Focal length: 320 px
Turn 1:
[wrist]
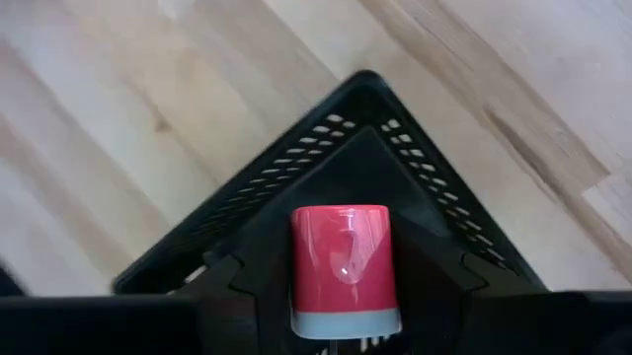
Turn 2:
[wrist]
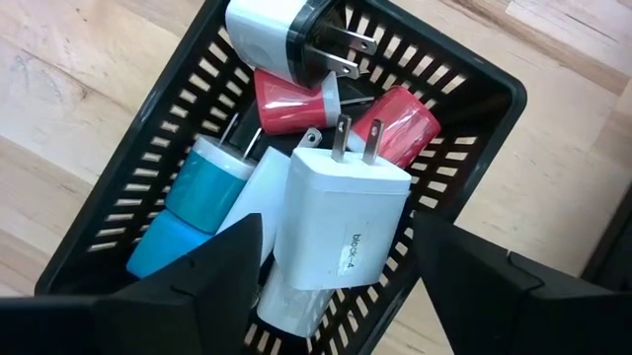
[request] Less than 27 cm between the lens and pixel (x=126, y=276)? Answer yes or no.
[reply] Yes
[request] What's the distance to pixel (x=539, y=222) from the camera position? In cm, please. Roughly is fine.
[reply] 16 cm
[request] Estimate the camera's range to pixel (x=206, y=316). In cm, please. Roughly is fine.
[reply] 6 cm
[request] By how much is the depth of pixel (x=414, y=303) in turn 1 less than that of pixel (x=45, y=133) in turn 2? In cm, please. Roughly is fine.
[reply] 9 cm
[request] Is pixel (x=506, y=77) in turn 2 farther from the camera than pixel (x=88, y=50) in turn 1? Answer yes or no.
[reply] No
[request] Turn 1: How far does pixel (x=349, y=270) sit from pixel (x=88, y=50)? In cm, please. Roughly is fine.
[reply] 21 cm
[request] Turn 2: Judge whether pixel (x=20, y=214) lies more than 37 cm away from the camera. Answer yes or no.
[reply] No
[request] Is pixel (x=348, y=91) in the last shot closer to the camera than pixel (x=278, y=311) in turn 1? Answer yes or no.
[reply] No
